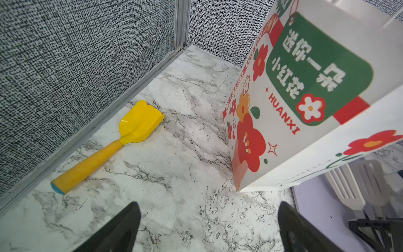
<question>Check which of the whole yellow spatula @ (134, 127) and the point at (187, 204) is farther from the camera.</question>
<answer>the whole yellow spatula @ (134, 127)</answer>
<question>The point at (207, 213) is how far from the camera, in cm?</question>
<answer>25.2 cm</answer>
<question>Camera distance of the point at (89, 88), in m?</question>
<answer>0.310 m</answer>
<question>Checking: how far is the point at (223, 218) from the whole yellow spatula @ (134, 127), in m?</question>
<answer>0.242 m</answer>
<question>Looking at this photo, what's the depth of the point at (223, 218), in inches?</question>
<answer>10.0 in</answer>
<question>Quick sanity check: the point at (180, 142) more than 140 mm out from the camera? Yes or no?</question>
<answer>yes</answer>
